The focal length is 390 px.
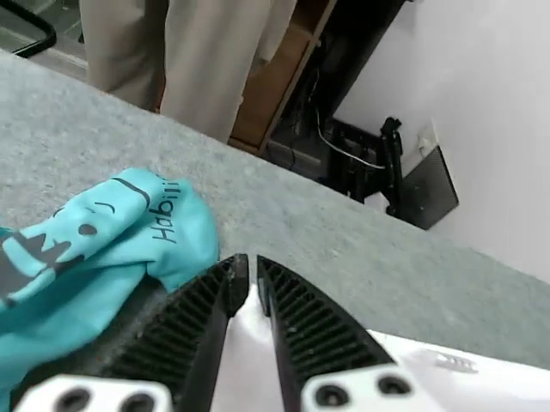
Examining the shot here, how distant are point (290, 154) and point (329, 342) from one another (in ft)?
4.112

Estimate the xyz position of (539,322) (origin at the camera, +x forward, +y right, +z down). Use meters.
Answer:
(0.383, 0.269, 0.120)

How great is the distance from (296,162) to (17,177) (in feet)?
3.420

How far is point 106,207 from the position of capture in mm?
257

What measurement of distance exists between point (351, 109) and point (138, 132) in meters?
1.057

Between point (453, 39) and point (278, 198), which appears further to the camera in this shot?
point (453, 39)

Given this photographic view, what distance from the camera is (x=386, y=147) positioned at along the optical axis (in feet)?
4.363

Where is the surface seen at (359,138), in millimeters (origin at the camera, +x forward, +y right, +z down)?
(1427, 344, -226)

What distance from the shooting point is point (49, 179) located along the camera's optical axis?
1.096 feet

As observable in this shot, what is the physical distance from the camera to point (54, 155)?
352 mm

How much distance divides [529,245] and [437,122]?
1.638ft

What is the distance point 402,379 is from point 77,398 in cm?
6.1

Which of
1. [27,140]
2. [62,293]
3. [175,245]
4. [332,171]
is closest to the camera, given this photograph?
[62,293]

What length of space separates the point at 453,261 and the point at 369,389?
0.376 metres

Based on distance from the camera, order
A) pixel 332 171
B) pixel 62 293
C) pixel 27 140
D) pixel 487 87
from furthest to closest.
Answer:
pixel 332 171 > pixel 487 87 > pixel 27 140 > pixel 62 293

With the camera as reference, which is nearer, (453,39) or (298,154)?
(453,39)

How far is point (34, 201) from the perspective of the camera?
0.317 meters

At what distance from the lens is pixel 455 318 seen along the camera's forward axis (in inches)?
14.14

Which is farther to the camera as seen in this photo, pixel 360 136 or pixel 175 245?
pixel 360 136

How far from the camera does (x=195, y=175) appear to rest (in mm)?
384

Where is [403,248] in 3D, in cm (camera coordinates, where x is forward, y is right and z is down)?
(39.8, 14.1, 4.9)

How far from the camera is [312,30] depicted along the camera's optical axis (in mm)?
771

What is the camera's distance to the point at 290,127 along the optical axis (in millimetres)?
1424
